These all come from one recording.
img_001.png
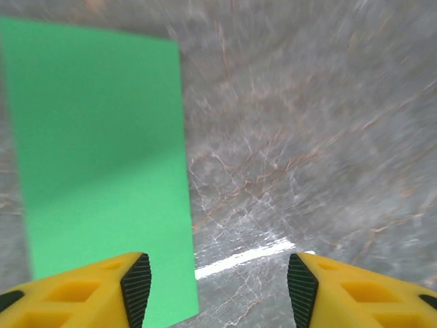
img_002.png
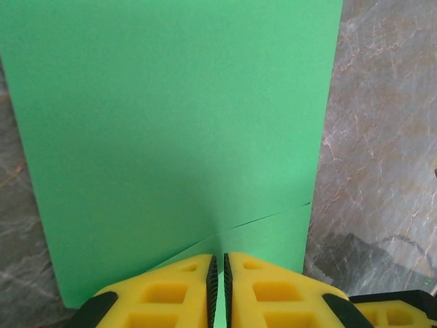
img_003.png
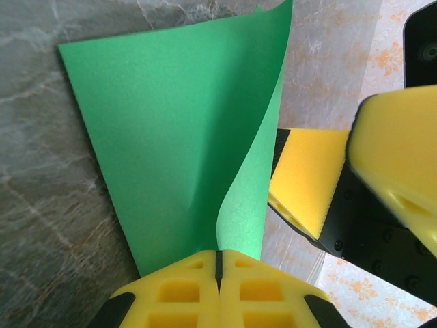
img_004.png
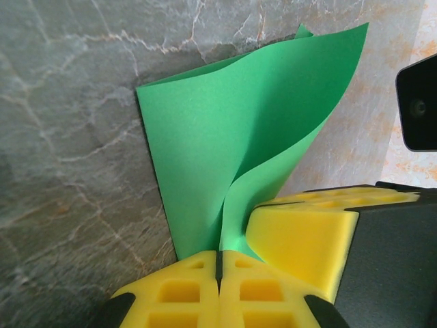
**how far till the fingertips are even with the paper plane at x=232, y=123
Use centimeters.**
I'd say 1.0 centimeters.

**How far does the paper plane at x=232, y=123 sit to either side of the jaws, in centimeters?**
For the paper plane at x=232, y=123: 0.4 centimeters to the right.

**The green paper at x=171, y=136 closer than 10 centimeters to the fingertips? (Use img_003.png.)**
Yes.

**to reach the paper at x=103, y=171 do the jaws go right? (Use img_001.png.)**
No.

